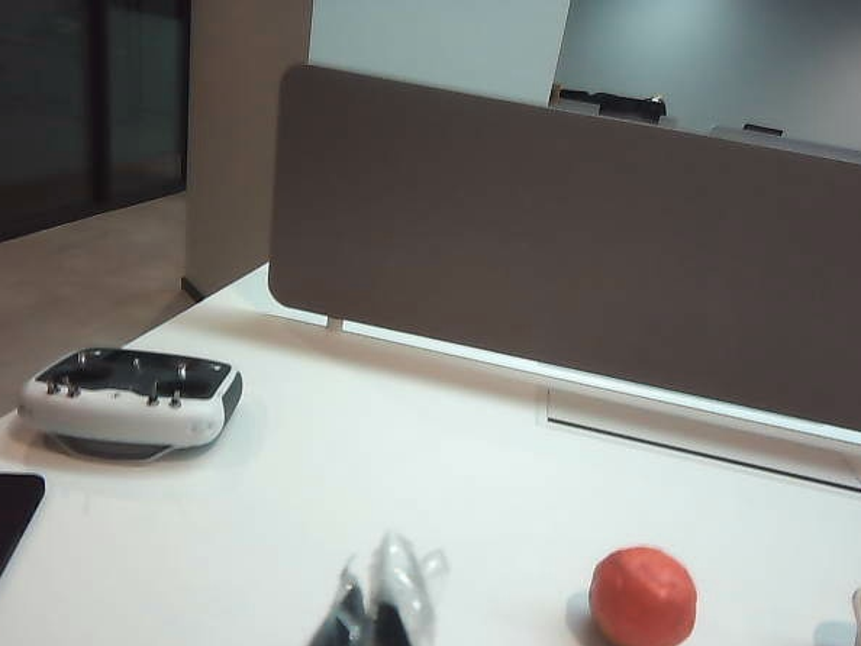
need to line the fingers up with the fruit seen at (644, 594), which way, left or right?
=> right
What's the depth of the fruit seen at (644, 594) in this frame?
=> about 448 millimetres
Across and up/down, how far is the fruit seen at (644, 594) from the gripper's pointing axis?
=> 152 millimetres to the right, then 284 millimetres down
